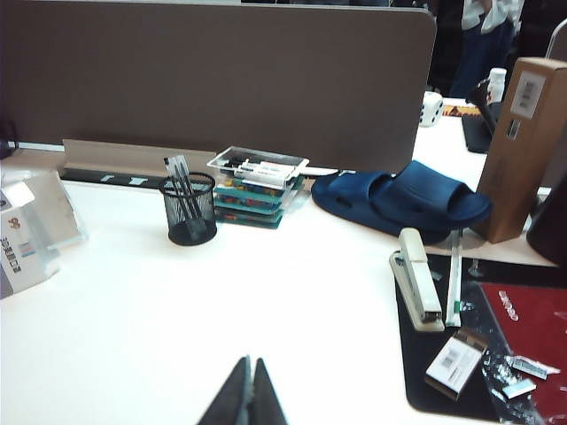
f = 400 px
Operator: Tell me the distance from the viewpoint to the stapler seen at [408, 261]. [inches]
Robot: 22.2
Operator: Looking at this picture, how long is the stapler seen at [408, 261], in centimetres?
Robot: 14.5
